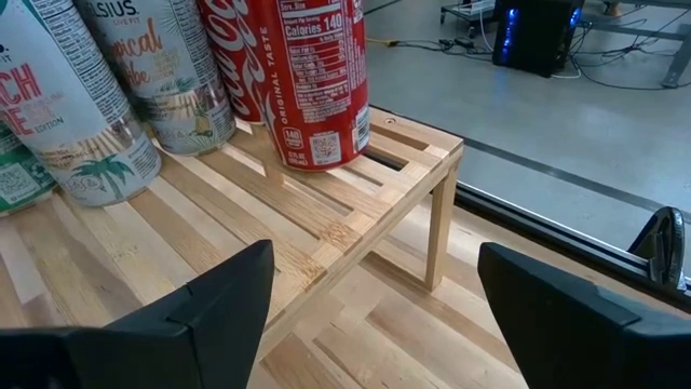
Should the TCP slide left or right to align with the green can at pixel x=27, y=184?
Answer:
Left
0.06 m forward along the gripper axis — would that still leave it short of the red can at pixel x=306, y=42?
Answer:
Yes
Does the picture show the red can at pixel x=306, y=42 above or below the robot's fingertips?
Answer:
Above
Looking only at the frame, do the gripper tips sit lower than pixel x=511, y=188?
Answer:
Yes
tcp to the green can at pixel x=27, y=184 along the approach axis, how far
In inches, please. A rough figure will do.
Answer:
About 4 in
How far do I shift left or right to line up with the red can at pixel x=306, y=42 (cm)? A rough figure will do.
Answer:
3 cm left
